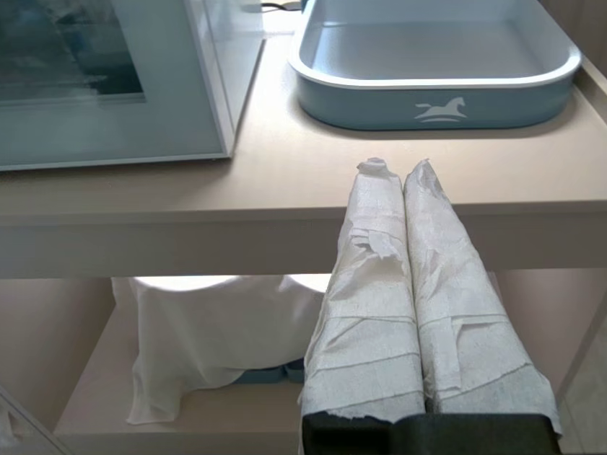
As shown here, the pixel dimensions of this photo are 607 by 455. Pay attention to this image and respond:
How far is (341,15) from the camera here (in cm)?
77.1

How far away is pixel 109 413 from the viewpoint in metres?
0.860

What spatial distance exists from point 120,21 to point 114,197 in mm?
163

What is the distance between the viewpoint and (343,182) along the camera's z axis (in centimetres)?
46.1

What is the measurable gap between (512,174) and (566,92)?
5.83 inches

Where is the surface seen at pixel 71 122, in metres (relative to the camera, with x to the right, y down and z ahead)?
(-0.219, -0.100, 0.474)

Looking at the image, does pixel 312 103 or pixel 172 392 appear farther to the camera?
pixel 172 392

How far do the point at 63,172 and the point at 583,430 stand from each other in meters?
1.243

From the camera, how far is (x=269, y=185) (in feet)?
1.540

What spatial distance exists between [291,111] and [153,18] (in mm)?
202

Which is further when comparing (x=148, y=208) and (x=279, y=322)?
(x=279, y=322)

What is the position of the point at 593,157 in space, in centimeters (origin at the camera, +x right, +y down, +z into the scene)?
(29.7, -7.2, 44.6)

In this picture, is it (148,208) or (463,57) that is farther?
(463,57)

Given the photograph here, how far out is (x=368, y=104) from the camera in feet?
1.661

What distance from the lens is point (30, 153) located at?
498 millimetres

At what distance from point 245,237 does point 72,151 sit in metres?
0.192

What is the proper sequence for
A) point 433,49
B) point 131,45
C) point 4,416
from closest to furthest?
1. point 131,45
2. point 433,49
3. point 4,416

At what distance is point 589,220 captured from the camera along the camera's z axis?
0.422 meters

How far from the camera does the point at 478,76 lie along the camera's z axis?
597 mm

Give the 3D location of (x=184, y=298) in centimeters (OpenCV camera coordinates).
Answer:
(-17.6, 10.7, 73.3)

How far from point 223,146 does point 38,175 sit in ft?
0.652

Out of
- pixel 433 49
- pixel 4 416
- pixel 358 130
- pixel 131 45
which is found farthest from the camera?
pixel 4 416

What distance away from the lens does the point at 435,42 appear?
2.289 feet
